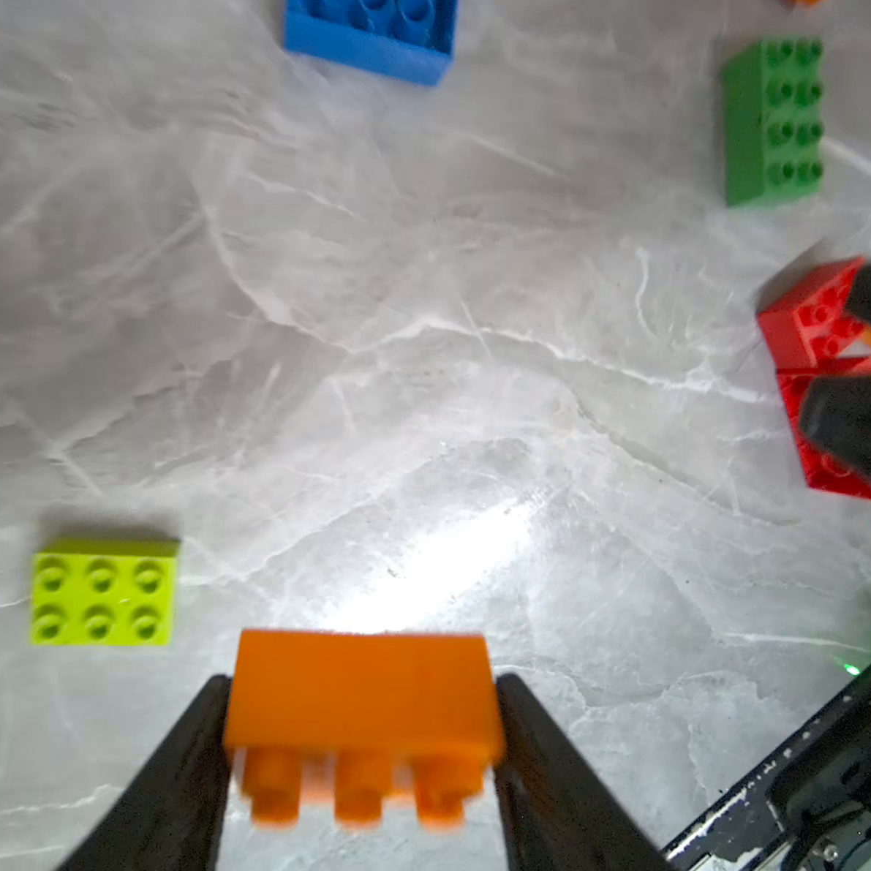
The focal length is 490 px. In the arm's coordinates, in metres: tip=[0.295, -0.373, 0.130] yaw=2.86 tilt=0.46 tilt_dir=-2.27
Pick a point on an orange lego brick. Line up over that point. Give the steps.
Orange lego brick: at (363, 719)
Spot straight below the gripper: (362, 705)
Gap right in the image ≈ -0.003 m
Gap up in the image ≈ 0.006 m (as if seen from straight overhead; perspective puts the point's pixel below the landing spot)
Image right, in the arm's axes = (cos(yaw), sin(yaw)) = (cos(2.86), sin(2.86)) = (-0.961, 0.278)
Image up, in the arm's axes = (-sin(yaw), cos(yaw)) = (-0.278, -0.961)
Move = gap right × image right + gap up × image up = -0.003 × (-0.961, 0.278) + 0.006 × (-0.278, -0.961) = (0.001, -0.007) m
Target = tip + move = (0.295, -0.373) + (0.001, -0.007) = (0.296, -0.380) m
Length of the move = √(0.001² + (-0.007)²) = 0.007 m
Already lined up (within 0.02 m)? 0.007 < 0.02, so yes
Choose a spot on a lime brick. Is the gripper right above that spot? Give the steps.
Lime brick: at (104, 586)
Spot straight below the gripper: (362, 705)
Gap right in the image ≈ -0.076 m
Gap up in the image ≈ -0.007 m (as if seen from straight overhead; perspective puts the point's pixel above the landing spot)
Image right, in the arm's axes = (cos(yaw), sin(yaw)) = (cos(2.86), sin(2.86)) = (-0.961, 0.278)
Image up, in the arm's axes = (-sin(yaw), cos(yaw)) = (-0.278, -0.961)
Move = gap right × image right + gap up × image up = -0.076 × (-0.961, 0.278) + (-0.007) × (-0.278, -0.961) = (0.075, -0.014) m
Target = tip + move = (0.295, -0.373) + (0.075, -0.014) = (0.370, -0.387) m
Length of the move = √(0.075² + (-0.014)²) = 0.076 m
Lined up (within 0.02 m)? 0.076 ≥ 0.02, so no
